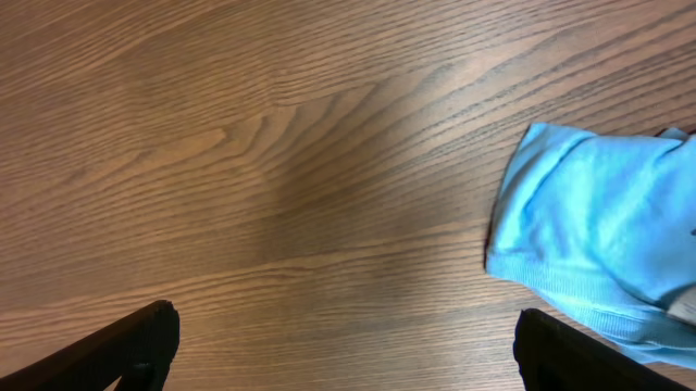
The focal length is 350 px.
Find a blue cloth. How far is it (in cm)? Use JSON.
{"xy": [593, 234], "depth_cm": 26.0}
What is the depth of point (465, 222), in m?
0.275
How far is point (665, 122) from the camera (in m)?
0.239
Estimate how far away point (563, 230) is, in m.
0.263
